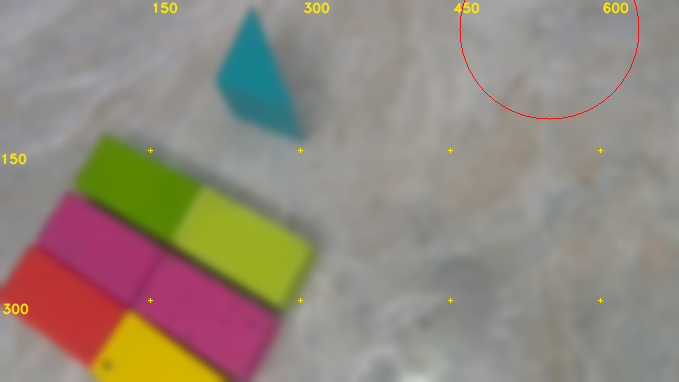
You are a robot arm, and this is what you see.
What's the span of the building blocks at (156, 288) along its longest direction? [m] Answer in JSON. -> {"estimate_m": 0.064}
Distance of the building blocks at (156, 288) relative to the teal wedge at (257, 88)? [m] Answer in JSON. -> {"estimate_m": 0.098}
